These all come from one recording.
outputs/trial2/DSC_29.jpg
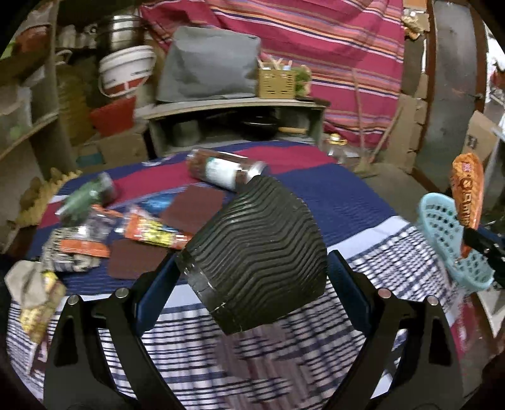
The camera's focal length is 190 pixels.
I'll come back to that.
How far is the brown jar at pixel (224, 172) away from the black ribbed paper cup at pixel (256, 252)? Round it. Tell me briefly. Best guess: 22 centimetres.
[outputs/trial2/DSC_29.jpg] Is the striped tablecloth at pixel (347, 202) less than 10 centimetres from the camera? No.
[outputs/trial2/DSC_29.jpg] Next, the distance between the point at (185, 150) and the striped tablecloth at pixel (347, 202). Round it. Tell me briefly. It comes to 73 centimetres.
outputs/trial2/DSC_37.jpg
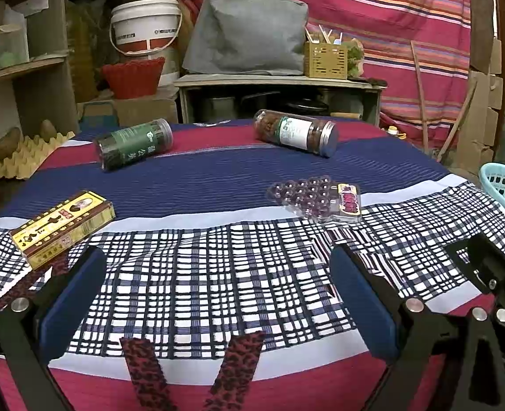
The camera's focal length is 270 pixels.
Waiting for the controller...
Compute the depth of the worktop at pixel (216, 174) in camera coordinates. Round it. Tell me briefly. 39 centimetres from the camera.
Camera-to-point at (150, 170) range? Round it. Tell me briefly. Depth: 40 centimetres.
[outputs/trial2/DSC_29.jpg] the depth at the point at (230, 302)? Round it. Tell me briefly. Its depth is about 8 centimetres.
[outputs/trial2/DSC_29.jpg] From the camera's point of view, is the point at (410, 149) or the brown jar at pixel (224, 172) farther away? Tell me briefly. I'd go with the point at (410, 149).
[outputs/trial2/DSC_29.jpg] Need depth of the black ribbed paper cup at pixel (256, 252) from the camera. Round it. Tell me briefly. Maybe 9 centimetres.
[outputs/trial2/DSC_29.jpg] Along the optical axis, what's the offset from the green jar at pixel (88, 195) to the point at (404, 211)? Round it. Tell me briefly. About 75 centimetres further away.
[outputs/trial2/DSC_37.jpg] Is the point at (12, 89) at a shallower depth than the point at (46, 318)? No.
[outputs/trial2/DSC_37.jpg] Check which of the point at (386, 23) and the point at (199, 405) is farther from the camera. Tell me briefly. The point at (386, 23) is more distant.
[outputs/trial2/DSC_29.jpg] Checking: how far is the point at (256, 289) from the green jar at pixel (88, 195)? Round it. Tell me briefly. Somewhere around 34 centimetres.
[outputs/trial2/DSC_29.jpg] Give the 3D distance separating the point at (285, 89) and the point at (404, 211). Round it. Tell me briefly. Close to 106 centimetres.
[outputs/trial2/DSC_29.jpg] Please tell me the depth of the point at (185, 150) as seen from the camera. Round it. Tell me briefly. Roughly 82 centimetres from the viewpoint.
